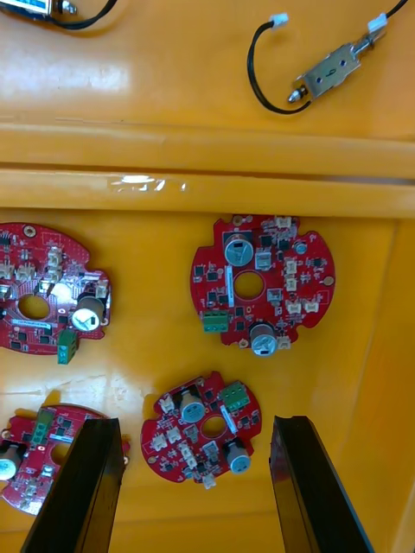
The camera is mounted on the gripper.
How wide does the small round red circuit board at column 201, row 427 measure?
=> Approximately 9.1cm
